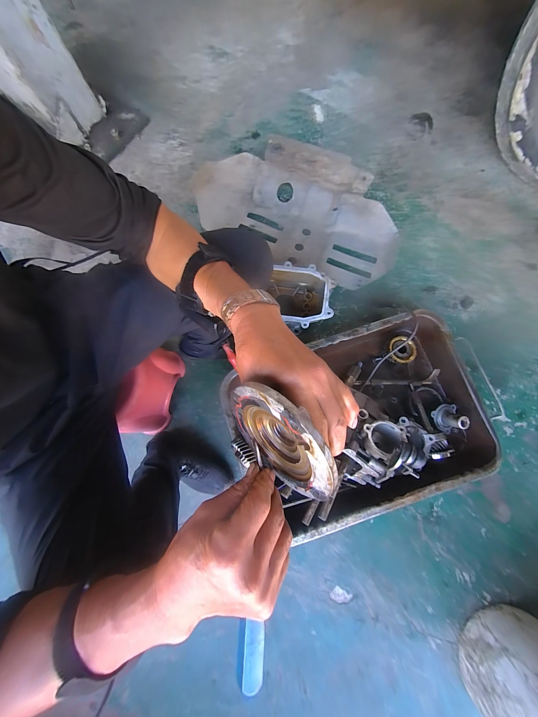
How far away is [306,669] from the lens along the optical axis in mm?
586

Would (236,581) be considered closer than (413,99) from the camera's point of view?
Yes

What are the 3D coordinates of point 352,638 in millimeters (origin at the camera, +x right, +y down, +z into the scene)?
(205, 690, 584)

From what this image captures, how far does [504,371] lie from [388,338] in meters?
0.363

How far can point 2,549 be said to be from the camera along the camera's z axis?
0.589 m

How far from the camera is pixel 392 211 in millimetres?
821

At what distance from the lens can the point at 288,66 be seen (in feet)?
3.064

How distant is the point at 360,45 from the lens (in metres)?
0.934

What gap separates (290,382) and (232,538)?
0.392 feet

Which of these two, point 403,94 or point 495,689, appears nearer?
point 495,689

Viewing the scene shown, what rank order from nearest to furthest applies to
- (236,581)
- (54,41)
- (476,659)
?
(236,581) → (476,659) → (54,41)

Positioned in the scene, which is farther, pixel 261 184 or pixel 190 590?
pixel 261 184

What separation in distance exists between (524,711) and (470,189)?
1315 millimetres

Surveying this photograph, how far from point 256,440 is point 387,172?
1.068 meters

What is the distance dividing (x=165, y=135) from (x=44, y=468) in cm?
111.8

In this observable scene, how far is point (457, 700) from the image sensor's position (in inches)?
21.15

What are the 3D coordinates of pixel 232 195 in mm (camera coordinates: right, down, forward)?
(-124, -560, 811)

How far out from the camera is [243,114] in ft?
2.961

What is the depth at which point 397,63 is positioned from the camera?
0.928 meters

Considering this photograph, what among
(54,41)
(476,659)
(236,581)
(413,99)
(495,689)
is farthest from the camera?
(413,99)

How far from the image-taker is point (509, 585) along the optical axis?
596 millimetres

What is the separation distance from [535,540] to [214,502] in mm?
924

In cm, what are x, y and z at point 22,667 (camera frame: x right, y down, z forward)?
(-19.9, 24.9, 19.1)
